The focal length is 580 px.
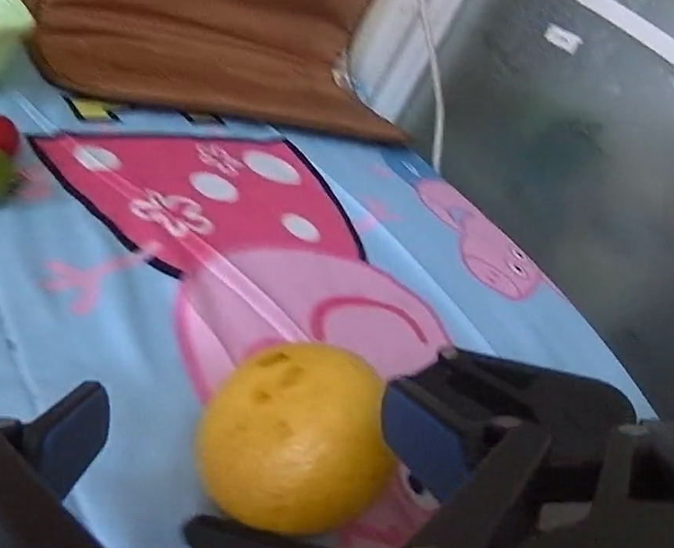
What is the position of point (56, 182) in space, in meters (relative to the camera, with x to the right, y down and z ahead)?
(-0.139, -0.046, 0.265)

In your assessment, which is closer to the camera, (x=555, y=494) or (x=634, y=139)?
(x=555, y=494)

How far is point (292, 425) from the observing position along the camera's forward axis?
161 mm

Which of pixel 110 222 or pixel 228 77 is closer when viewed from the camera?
pixel 110 222

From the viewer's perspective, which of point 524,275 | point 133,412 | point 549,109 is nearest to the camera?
point 133,412

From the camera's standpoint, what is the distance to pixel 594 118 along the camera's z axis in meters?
0.54

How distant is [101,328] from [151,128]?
0.633 ft

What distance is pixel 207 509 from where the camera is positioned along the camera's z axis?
17.8 cm

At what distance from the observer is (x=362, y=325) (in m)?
0.30

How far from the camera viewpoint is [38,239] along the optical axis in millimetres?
228

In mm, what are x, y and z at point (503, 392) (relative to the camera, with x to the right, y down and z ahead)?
(62, 43, 206)

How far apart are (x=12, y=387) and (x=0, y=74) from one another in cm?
23.7

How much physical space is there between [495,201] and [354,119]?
0.671 feet

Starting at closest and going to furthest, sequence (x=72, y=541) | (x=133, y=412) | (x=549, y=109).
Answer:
(x=72, y=541), (x=133, y=412), (x=549, y=109)

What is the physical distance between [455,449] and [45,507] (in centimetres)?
7.9

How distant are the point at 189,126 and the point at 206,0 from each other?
19.5 centimetres

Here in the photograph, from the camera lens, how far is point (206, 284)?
260 mm

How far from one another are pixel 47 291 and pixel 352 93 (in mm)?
509

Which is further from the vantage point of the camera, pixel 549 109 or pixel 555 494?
pixel 549 109

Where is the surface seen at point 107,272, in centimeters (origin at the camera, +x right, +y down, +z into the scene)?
(-9.7, 0.0, 23.4)

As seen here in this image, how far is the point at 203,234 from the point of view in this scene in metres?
0.29

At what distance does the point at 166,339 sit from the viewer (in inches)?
8.80

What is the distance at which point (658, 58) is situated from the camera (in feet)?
1.59
